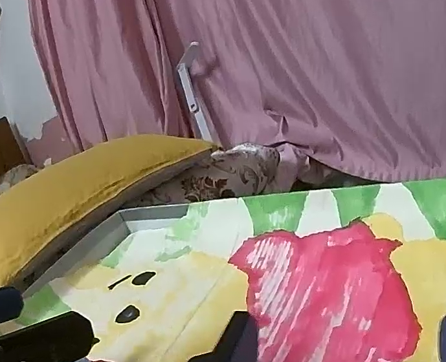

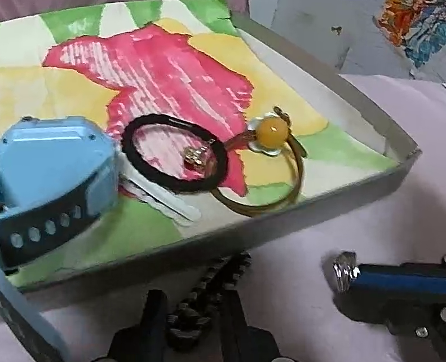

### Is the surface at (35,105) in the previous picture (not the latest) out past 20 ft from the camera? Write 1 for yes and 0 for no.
0

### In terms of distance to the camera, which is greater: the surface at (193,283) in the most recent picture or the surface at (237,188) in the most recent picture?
The surface at (237,188) in the most recent picture is farther.

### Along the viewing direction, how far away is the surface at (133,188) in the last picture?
0.5 ft or so.

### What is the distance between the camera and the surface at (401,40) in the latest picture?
Looks like 3.1 ft.

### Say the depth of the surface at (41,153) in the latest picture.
It's 0.4 ft away.

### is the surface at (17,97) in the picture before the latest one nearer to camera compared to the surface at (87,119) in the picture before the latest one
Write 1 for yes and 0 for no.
0

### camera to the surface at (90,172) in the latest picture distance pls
It's 0.4 ft away.

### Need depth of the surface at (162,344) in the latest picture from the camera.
The camera is 0.3 ft from the surface at (162,344) in the latest picture.

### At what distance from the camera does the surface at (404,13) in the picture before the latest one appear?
About 3.1 ft from the camera.

